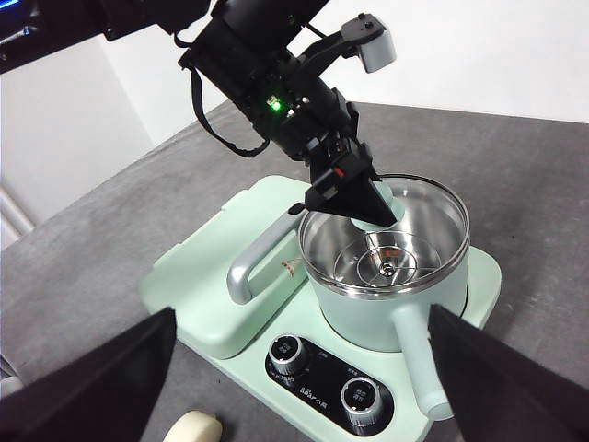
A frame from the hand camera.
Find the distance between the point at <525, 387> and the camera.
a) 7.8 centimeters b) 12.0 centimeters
a
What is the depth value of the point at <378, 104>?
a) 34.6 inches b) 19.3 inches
a
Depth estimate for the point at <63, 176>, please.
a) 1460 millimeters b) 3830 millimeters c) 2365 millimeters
a
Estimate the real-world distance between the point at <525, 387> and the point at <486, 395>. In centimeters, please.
1.4 centimeters
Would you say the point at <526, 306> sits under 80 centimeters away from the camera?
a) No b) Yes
b
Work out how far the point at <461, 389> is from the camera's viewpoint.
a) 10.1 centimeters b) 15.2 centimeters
a
